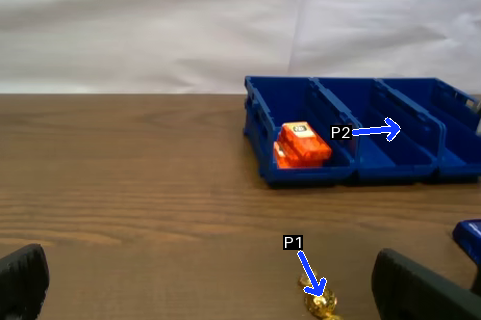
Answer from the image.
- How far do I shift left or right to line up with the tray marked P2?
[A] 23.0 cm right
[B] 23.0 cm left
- A
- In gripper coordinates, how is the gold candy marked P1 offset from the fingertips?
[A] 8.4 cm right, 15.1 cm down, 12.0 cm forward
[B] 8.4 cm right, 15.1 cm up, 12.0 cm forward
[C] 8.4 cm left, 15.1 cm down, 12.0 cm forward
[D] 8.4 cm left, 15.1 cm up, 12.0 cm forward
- A
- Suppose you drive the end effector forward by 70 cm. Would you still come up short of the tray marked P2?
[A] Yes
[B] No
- B
